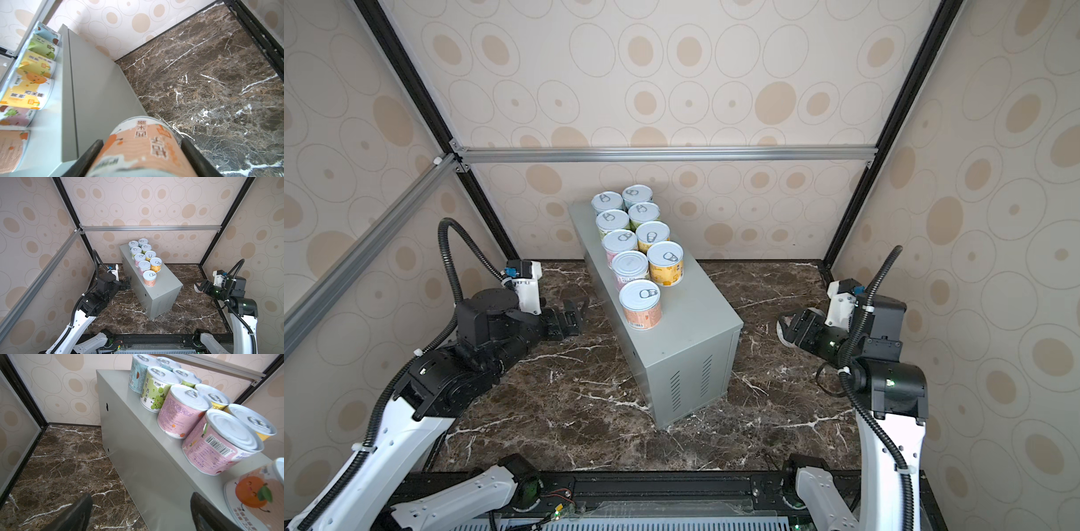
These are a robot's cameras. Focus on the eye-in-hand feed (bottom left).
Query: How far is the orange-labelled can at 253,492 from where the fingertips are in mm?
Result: Estimated at 123 mm.
